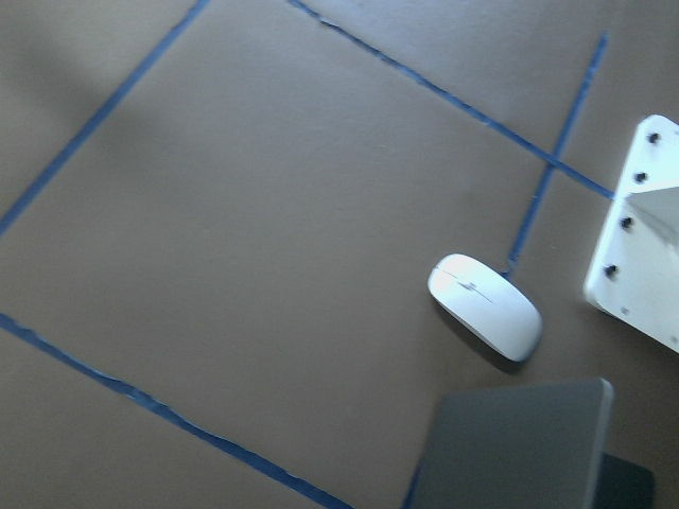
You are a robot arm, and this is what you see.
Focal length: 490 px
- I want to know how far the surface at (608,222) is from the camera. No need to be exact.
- 50 centimeters
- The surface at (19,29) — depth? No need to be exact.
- 44 centimeters
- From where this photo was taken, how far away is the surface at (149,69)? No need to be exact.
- 45 centimeters
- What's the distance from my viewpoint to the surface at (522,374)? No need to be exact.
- 44 centimeters
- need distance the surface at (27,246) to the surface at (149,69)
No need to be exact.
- 19 centimeters
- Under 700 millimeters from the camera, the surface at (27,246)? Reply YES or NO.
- YES
